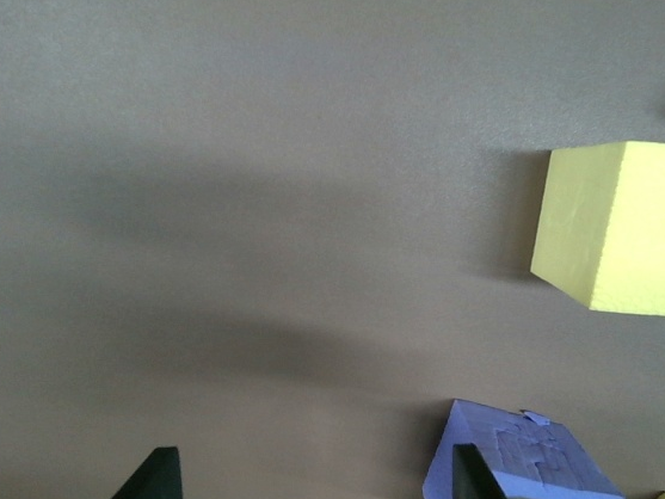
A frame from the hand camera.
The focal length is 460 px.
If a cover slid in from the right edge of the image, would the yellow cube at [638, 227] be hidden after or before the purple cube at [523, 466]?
before

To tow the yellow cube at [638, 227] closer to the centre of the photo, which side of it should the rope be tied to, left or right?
left

